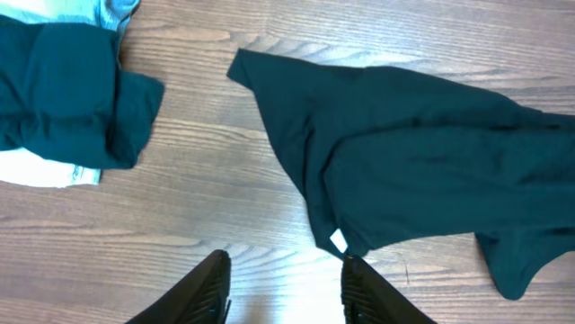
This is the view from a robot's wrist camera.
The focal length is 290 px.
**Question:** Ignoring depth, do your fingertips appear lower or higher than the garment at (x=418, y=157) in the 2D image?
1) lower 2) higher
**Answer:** 1) lower

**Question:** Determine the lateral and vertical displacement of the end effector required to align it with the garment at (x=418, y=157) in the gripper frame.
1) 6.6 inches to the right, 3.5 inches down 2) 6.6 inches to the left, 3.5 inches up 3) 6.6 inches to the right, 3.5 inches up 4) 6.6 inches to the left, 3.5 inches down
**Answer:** 1) 6.6 inches to the right, 3.5 inches down

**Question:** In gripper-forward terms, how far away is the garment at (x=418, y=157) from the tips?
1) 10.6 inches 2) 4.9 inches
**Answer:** 1) 10.6 inches

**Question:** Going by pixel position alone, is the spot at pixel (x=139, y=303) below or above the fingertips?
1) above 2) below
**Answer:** 2) below

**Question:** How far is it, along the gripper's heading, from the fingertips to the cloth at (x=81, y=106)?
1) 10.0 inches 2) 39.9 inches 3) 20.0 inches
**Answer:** 1) 10.0 inches

